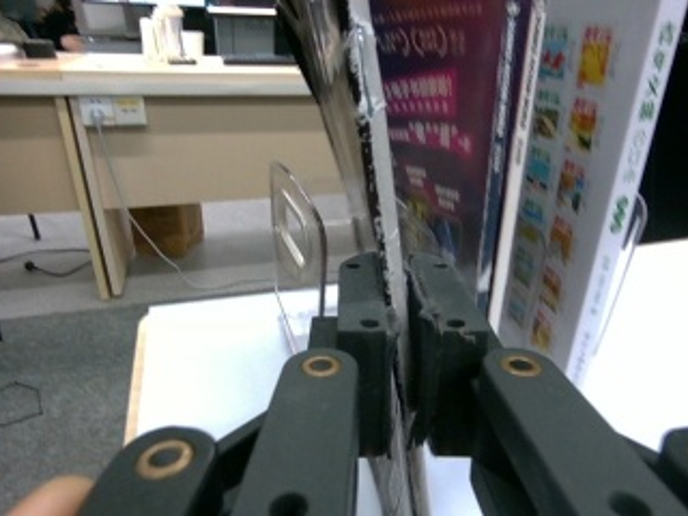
Would you say point x=439, y=136 sits under 0.1 m away from the camera? True or false?
false
What's the camera's distance to point x=112, y=368, in metres? Round it. Leave out the unit.
1.3
How far does the camera sit from point x=46, y=56, in metres? Round it. Leave out the unit.
1.5
Distance of point x=302, y=173 from the lens, in metres? Round it. Leave out the unit.
1.6
What's the distance from my viewpoint to point x=158, y=183, in metres? Round it. Leave out the unit.
1.5
What distance is point x=138, y=80 from the camera at, in metres? Round it. Leave out the unit.
1.3
I need to know: is point x=461, y=123 over 0.31 m from the camera? True or false?
false
